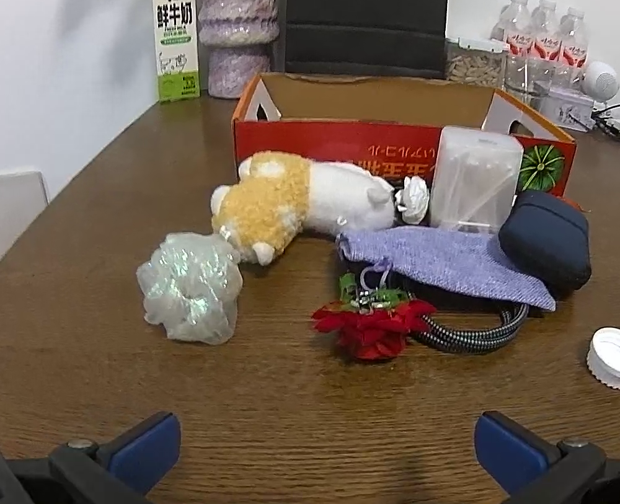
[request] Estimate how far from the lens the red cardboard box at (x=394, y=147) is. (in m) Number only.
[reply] 0.40
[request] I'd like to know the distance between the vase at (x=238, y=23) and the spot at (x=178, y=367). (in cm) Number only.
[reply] 60
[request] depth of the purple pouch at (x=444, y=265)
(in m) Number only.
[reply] 0.28
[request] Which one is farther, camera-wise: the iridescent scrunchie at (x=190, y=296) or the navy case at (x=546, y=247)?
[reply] navy case
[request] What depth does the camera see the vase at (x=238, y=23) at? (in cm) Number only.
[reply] 67
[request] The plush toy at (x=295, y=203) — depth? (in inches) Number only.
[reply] 13
